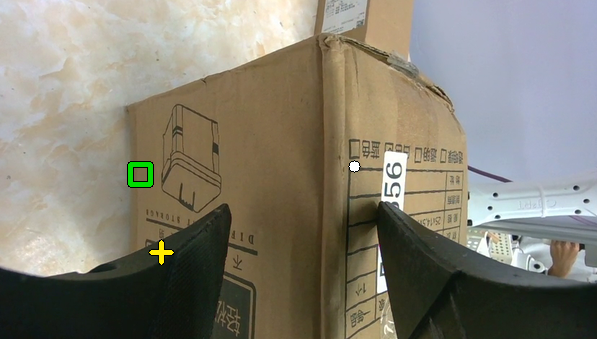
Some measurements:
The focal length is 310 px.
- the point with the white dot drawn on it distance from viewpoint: 0.131 m
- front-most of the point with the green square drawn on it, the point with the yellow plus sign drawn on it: The point with the yellow plus sign drawn on it
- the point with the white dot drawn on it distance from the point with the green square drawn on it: 0.204 m
